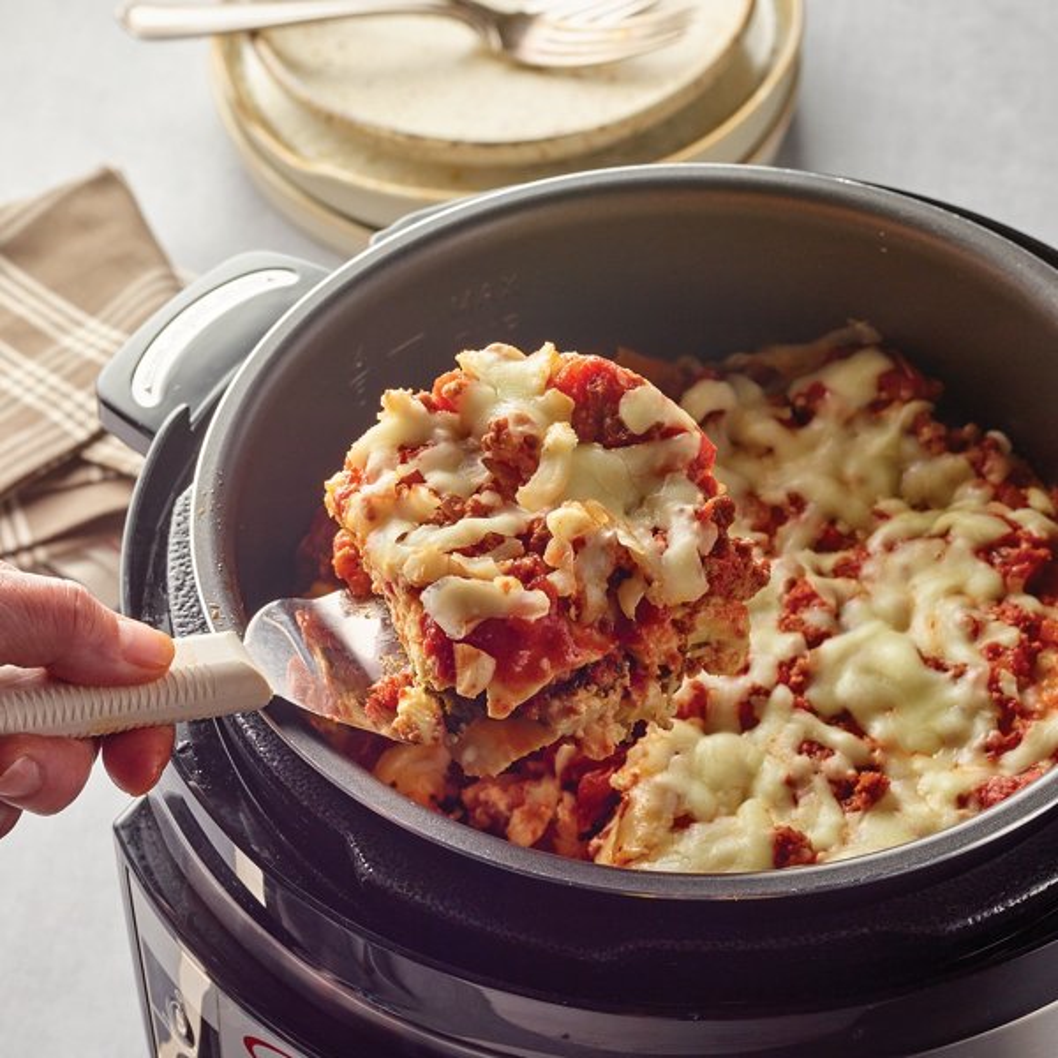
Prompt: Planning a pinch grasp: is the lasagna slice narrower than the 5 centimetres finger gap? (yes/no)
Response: no

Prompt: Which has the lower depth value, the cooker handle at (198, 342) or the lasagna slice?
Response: the lasagna slice

